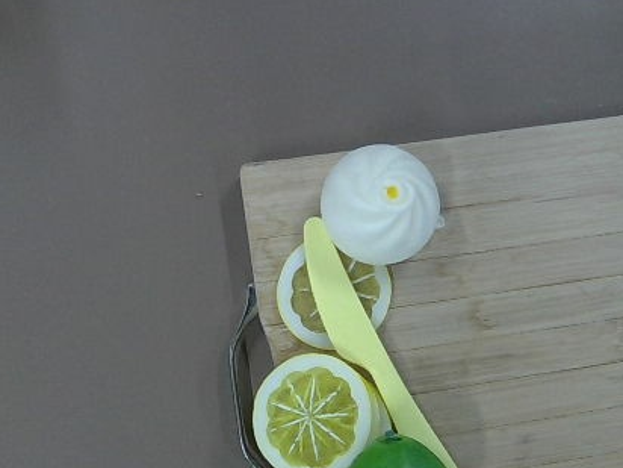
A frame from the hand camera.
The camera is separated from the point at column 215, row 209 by 0.378 m.
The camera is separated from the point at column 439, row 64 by 0.402 m.
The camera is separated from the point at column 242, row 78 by 0.392 m.
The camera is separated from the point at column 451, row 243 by 0.369 m.
